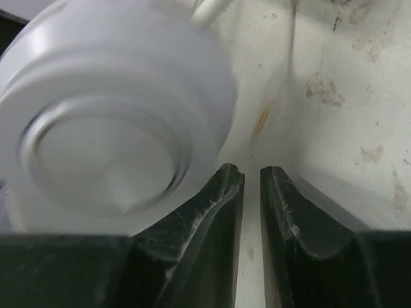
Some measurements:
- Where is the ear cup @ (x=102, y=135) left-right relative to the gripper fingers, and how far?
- 42 millimeters to the left
